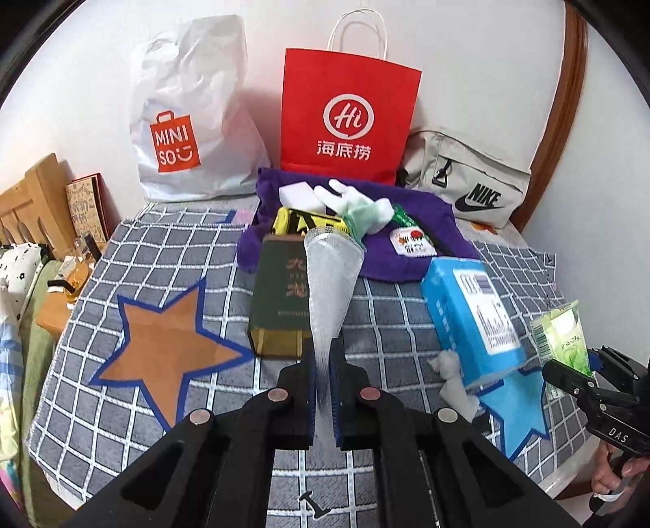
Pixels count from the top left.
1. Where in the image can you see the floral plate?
not in the image
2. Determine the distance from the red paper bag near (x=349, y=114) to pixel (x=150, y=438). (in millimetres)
511 millimeters
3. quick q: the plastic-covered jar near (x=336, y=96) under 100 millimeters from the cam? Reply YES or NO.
plastic-covered jar not visible
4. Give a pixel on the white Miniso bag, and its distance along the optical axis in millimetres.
(x=191, y=118), 259 millimeters
